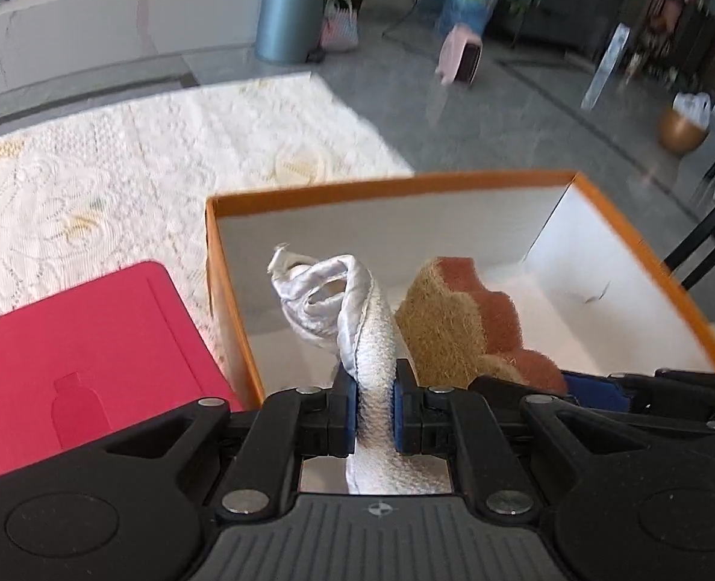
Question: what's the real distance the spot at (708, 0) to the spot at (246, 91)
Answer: About 5.80 m.

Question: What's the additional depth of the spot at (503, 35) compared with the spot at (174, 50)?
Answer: About 0.90 m.

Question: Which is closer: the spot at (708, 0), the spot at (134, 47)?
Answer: The spot at (134, 47).

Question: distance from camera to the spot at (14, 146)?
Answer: About 0.37 m.

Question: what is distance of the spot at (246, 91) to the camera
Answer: About 0.52 m.

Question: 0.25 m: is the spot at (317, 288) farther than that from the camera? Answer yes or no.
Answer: No.

